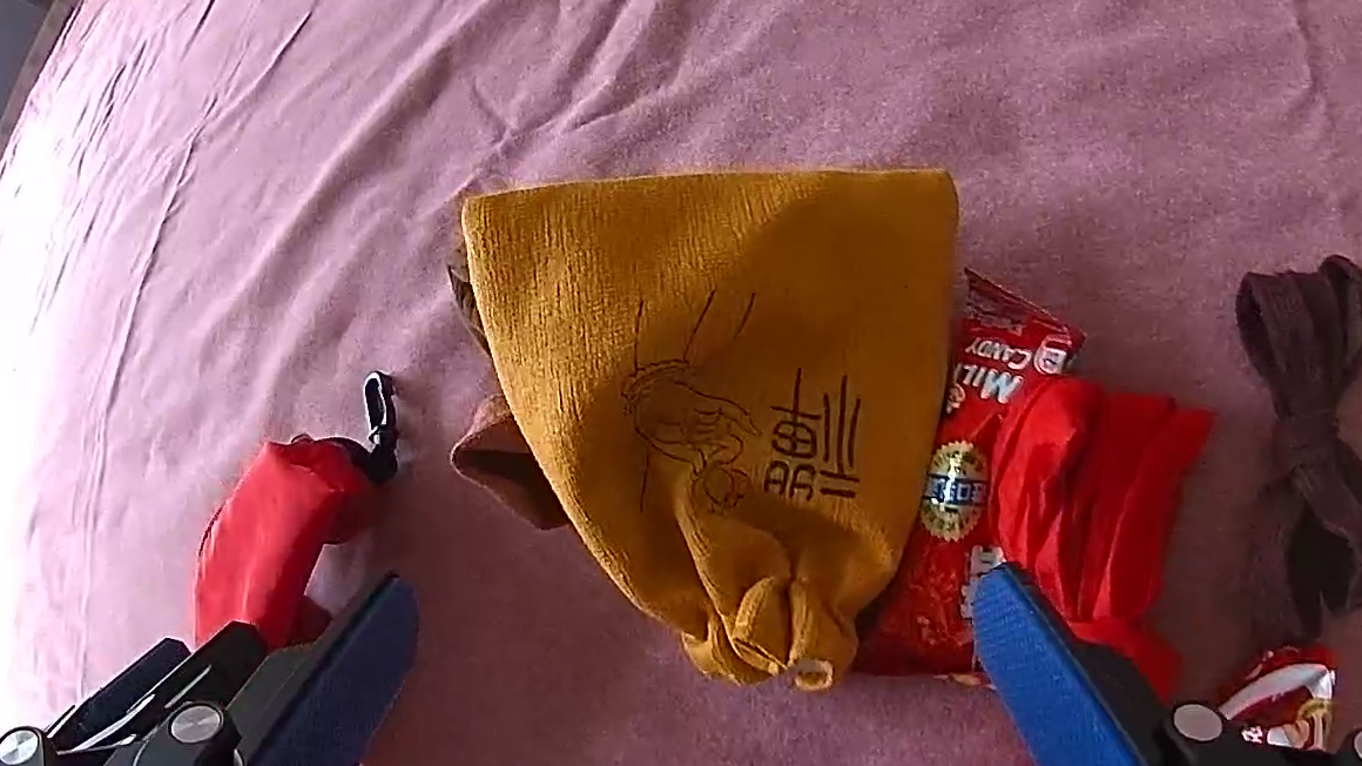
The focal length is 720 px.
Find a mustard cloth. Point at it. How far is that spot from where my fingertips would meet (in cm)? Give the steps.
Where the fingertips would meet: at (703, 572), depth ≈ 12.9 cm
Mustard cloth: at (723, 355), depth ≈ 17.1 cm
Ahead = object depth − fingertip depth = 17.1 − 12.9 = 4.2 cm
Right of the fingertips ≈ 0.5 cm
Down from the fingertips ≈ -4.1 cm
Total distance = √(ahead² + right² + down²) = √(4.2² + 0.5² + (-4.1)²) = 5.9 cm
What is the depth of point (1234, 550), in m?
0.152
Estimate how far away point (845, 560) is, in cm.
16.7
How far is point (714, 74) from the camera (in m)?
0.249
